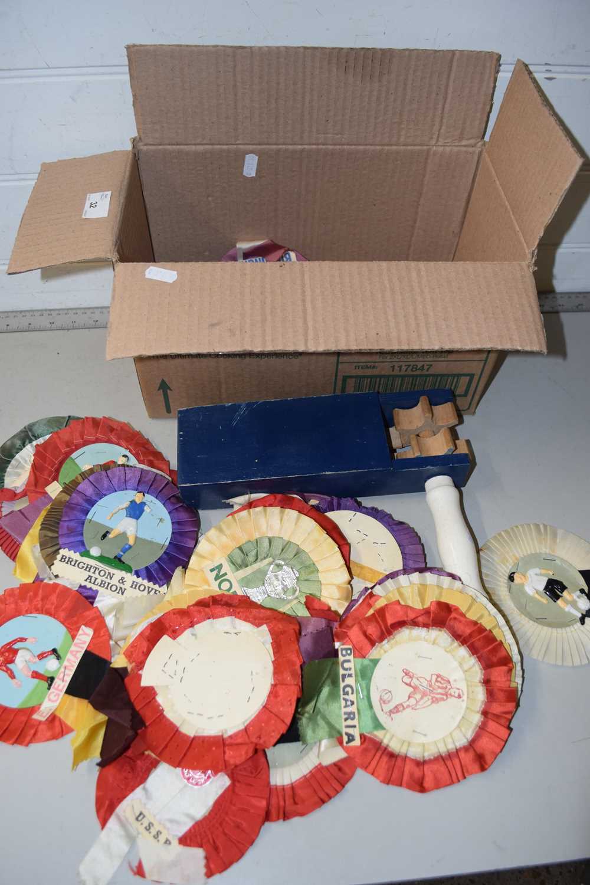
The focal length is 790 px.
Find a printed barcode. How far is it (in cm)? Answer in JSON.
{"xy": [407, 383], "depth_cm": 73.4}
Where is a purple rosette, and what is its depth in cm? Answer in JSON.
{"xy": [134, 484], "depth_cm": 71.2}
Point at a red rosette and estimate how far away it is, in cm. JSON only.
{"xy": [488, 713], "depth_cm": 61.4}
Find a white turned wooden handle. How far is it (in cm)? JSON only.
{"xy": [452, 532], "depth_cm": 68.5}
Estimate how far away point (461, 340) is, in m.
0.625
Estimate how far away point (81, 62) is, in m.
0.674
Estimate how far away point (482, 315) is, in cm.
63.4
